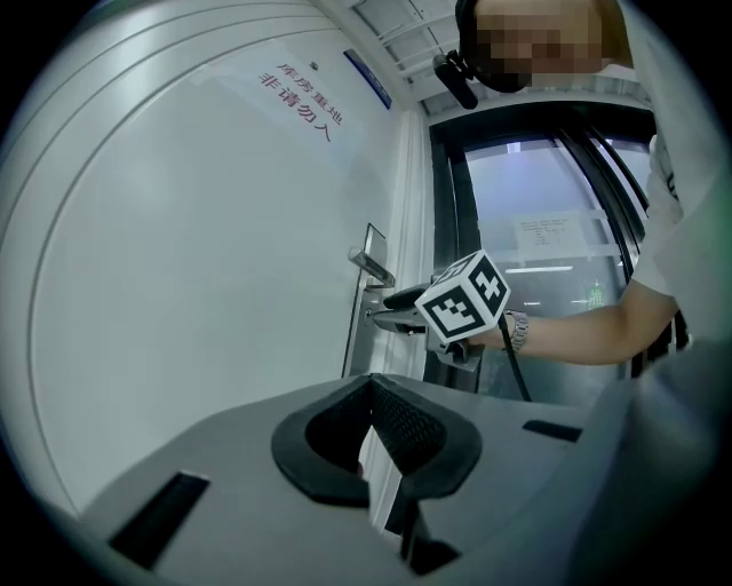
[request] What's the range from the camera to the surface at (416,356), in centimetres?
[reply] around 45 cm
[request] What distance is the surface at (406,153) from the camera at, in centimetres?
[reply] around 52 cm
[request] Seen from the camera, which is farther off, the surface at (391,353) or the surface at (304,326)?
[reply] the surface at (391,353)
